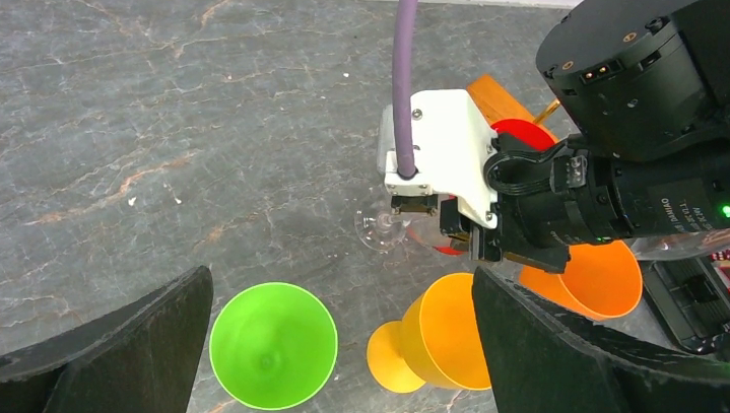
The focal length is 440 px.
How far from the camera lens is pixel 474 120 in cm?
23.0

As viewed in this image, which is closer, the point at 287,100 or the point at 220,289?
the point at 220,289

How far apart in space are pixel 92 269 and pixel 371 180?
0.321 meters

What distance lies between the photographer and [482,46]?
2.339ft

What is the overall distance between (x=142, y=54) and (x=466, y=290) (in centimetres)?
48.8

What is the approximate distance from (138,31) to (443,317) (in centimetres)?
51.6

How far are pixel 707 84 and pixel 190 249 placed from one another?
43.7cm

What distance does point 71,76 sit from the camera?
51.1 centimetres

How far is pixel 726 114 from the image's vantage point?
167mm

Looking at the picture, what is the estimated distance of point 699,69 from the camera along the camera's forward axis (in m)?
0.160

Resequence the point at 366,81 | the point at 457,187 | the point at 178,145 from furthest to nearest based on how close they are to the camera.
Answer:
1. the point at 366,81
2. the point at 178,145
3. the point at 457,187

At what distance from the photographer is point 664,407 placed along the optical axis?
60mm

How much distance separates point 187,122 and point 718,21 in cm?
50.1

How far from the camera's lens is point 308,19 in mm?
643

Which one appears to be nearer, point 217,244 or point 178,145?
point 217,244

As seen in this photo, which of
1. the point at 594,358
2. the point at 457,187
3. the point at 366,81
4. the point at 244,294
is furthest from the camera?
the point at 366,81

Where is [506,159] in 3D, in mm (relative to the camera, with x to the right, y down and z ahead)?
(79, -26, 250)

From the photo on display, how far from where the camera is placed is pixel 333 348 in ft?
0.968

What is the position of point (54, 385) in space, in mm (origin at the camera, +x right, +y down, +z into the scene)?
(-48, 28, 65)

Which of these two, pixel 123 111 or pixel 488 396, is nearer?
pixel 488 396

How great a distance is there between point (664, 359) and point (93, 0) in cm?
70.3

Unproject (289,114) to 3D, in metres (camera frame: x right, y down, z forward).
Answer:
(-0.097, -0.118, 0.564)

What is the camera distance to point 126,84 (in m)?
0.524
